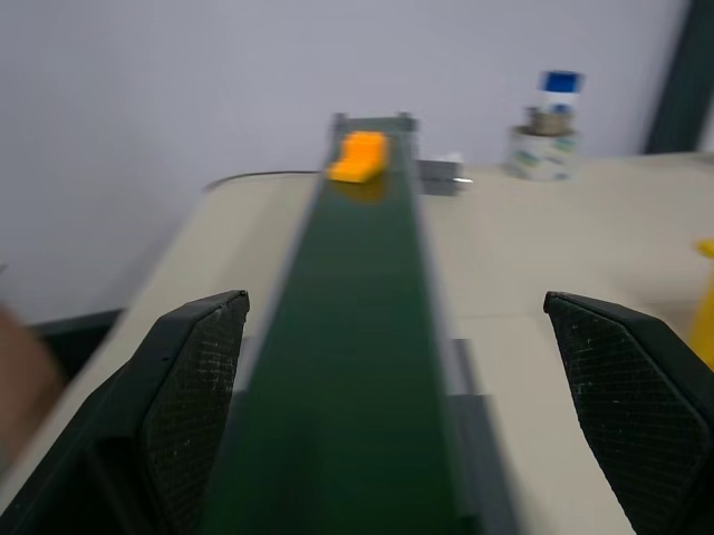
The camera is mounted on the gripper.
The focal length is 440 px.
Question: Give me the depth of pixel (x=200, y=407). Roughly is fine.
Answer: 75 millimetres.

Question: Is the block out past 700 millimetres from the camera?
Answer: No.

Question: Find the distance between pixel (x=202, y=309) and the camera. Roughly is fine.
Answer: 84 millimetres.

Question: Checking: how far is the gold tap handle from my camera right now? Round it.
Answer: No gold tap handle visible.

